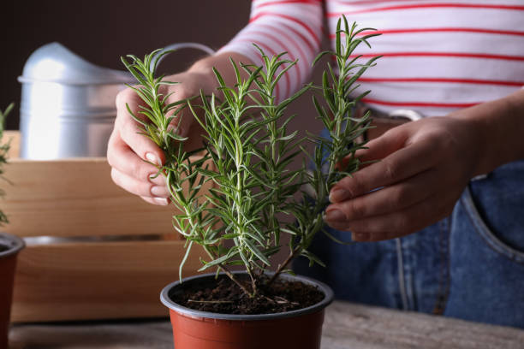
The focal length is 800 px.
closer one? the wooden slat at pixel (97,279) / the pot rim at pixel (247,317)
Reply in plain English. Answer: The pot rim is closer.
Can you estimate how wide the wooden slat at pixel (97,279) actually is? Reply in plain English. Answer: I'd say 3.3 in.
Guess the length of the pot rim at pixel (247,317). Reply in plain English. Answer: Approximately 4.9 in.
